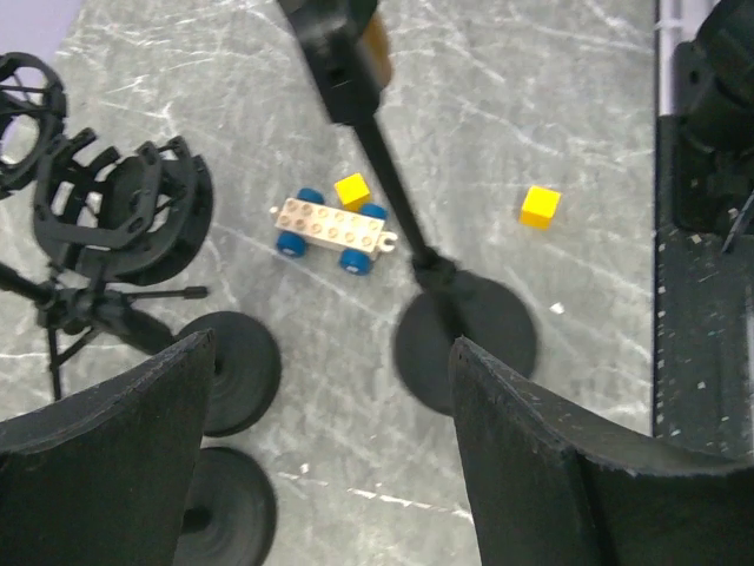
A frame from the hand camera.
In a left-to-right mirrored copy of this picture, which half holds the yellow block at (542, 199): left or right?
Left.
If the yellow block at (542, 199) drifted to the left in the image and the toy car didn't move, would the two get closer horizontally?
Yes.
